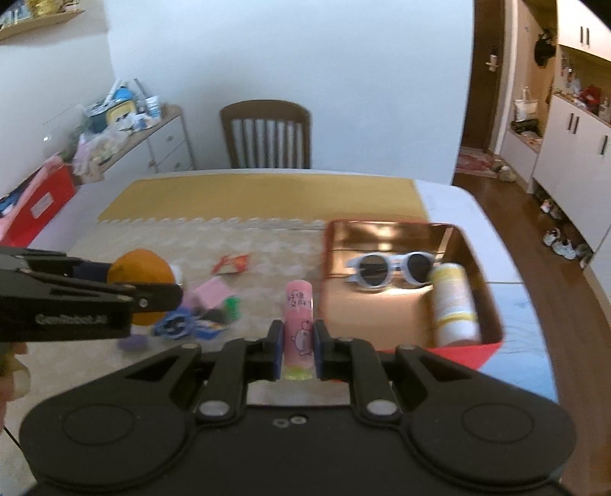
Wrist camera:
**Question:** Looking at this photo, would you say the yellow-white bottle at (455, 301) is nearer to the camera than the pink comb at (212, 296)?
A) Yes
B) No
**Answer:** A)

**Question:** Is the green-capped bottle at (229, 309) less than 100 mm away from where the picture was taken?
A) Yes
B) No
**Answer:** B)

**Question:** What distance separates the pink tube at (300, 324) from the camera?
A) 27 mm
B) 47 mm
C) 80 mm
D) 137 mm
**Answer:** D)

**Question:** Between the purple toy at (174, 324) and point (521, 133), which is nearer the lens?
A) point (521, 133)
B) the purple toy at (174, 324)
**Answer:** B)

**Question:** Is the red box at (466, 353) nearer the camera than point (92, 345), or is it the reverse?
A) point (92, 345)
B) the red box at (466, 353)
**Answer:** B)

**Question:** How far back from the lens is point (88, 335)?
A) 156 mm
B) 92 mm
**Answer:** B)

